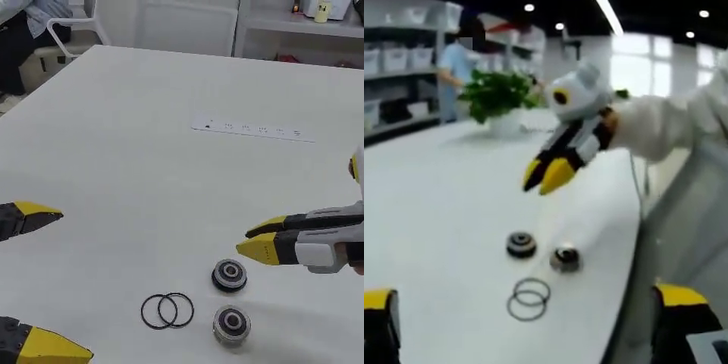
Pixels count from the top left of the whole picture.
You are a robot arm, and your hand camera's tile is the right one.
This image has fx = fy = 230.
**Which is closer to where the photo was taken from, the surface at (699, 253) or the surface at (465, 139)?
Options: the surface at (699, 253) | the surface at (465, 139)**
the surface at (699, 253)

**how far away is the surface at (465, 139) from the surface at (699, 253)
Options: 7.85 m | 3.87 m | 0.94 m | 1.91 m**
0.94 m

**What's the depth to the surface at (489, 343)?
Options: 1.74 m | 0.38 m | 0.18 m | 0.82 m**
0.18 m

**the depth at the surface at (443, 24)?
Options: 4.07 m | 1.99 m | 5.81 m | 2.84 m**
1.99 m

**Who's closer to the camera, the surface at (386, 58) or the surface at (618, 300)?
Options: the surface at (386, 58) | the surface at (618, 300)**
the surface at (618, 300)

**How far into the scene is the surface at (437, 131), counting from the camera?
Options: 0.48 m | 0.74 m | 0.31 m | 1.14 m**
1.14 m

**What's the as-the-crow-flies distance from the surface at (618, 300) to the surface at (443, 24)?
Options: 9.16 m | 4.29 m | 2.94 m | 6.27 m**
2.94 m

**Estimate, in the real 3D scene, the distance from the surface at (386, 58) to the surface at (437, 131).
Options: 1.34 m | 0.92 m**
1.34 m

